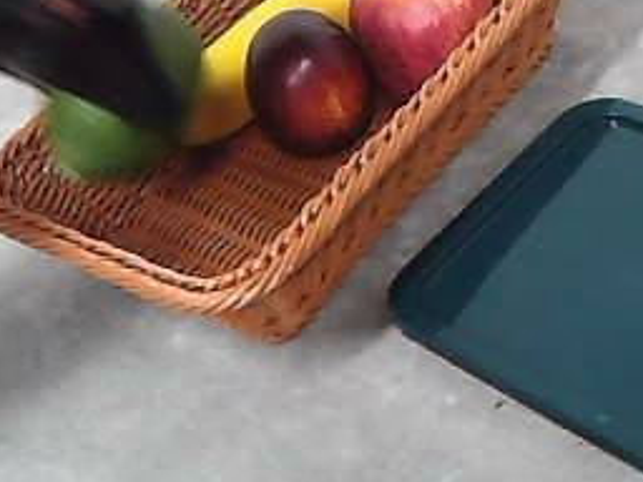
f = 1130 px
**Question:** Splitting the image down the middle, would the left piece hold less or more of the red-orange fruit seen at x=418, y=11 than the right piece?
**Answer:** less

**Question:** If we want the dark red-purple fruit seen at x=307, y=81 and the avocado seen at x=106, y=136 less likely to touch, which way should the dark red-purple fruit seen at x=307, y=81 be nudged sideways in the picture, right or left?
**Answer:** right

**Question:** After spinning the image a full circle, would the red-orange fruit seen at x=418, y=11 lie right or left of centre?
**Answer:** right

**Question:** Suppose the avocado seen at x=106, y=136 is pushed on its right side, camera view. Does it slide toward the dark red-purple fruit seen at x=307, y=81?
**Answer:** no

